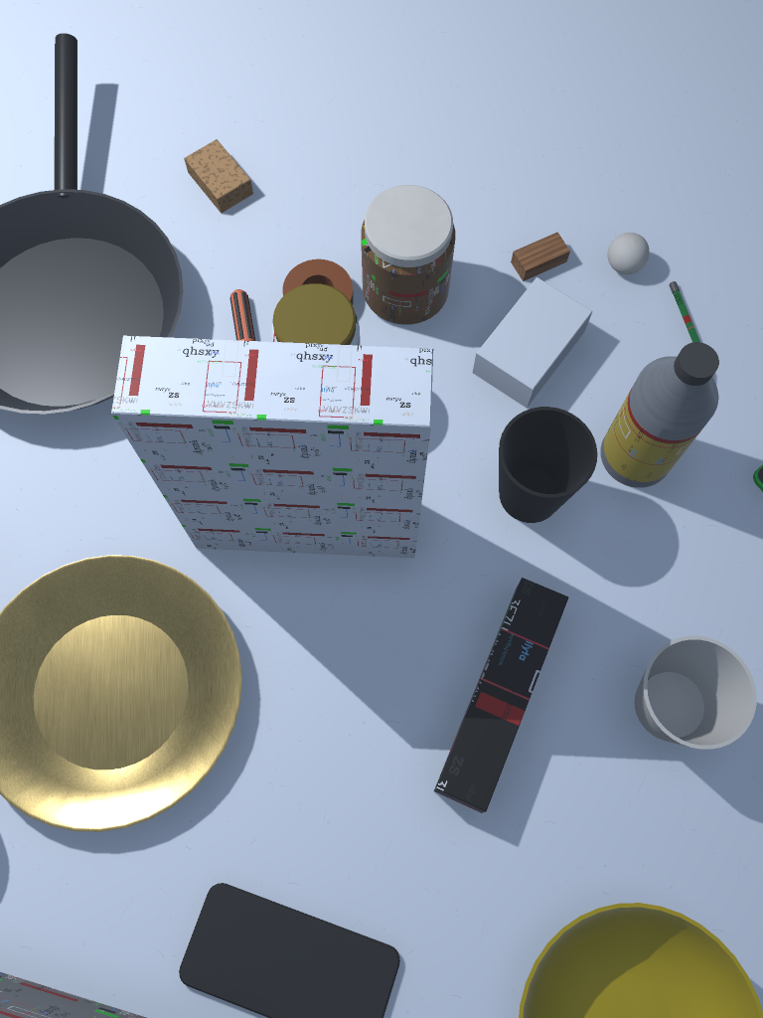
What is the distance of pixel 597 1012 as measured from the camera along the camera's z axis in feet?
2.38

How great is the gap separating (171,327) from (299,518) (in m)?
0.25

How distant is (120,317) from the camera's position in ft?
3.03

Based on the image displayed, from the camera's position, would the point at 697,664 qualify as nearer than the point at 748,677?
No

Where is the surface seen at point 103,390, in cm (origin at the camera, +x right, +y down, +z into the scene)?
(-26.3, -11.2, 89.9)

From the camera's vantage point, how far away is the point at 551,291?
893mm

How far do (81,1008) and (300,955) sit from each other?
0.536ft

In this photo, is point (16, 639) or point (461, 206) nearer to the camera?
point (16, 639)

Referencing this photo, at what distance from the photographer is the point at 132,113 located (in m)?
1.01

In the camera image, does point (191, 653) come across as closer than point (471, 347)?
Yes

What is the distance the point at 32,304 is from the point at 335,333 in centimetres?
34.0

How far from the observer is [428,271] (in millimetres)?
842

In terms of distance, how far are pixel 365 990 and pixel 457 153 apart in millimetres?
792

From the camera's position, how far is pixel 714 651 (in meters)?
0.76

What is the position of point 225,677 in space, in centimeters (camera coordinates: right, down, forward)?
(-13.1, 14.1, 79.6)

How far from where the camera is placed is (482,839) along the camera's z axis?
77.1 centimetres

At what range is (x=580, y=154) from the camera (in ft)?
3.26
